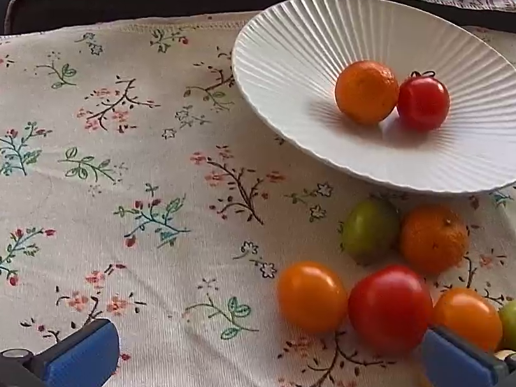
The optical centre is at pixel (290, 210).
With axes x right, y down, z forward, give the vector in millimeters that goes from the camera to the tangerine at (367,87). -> (60, -80, 283)
